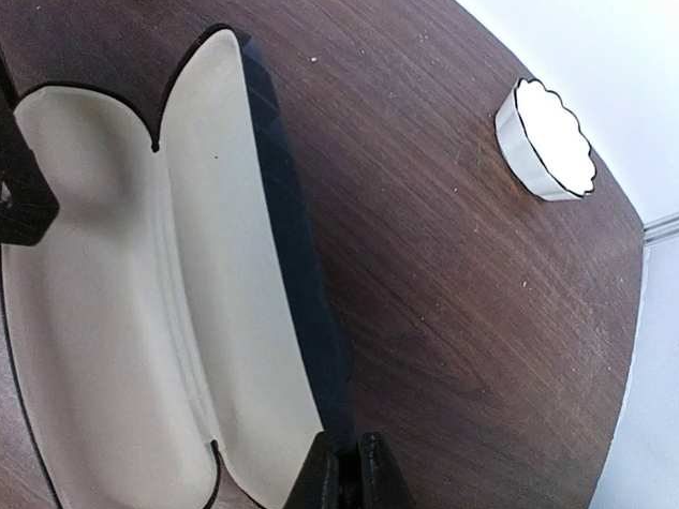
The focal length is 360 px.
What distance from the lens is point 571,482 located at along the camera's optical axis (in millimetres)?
271

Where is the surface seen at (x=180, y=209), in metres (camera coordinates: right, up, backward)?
(-0.057, 0.016, -0.121)

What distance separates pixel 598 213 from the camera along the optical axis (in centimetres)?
39.5

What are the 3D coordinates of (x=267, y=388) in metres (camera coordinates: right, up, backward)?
(-0.022, -0.040, -0.103)

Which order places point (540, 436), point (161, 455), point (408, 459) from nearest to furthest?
1. point (161, 455)
2. point (408, 459)
3. point (540, 436)

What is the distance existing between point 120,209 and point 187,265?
3.4 cm

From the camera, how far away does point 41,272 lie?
0.092 meters

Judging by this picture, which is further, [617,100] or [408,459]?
[617,100]

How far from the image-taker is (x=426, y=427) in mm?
227

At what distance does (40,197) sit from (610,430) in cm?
52.1

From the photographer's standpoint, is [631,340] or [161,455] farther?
[631,340]

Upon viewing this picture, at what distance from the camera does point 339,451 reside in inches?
2.93

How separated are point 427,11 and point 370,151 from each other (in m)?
0.246

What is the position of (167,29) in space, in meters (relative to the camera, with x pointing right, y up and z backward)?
(-0.134, 0.175, -0.224)

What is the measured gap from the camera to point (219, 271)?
11.4 centimetres

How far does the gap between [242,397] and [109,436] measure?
0.049m

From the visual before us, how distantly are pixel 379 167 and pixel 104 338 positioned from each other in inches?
8.47

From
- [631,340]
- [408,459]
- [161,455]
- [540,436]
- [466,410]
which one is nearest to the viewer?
[161,455]

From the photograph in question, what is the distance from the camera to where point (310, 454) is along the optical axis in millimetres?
77

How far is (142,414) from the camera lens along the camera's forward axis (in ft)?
0.334

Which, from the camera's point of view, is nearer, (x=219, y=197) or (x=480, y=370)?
(x=219, y=197)

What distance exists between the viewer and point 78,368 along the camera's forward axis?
9.4 centimetres

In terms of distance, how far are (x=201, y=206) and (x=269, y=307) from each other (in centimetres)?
4.5
